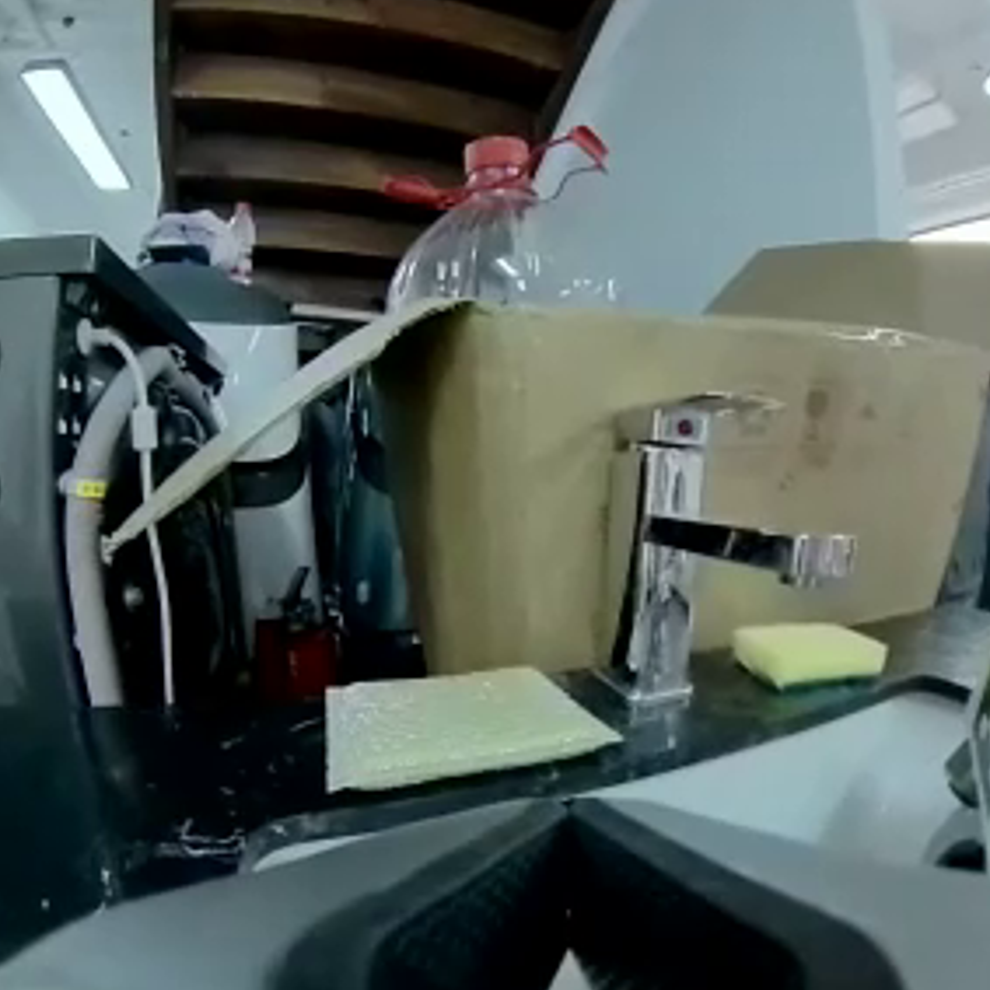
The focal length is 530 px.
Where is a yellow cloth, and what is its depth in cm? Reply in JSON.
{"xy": [460, 725], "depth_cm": 23.5}
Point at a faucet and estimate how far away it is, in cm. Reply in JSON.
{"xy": [659, 547], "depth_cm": 28.5}
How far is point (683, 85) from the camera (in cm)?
109.8
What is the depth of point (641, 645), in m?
0.296
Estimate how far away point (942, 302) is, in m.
0.553
